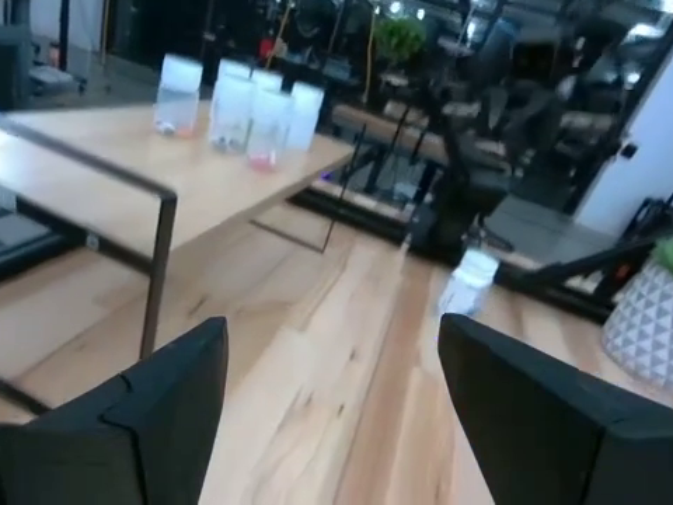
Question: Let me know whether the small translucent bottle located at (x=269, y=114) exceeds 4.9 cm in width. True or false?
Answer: False

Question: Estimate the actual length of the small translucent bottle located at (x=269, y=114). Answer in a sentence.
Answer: The longest side of the small translucent bottle located at (x=269, y=114) is approximately 6.4 cm.

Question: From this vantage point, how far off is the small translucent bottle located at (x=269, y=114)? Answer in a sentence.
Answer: The small translucent bottle located at (x=269, y=114) has a depth from the camera of 36.8 cm.

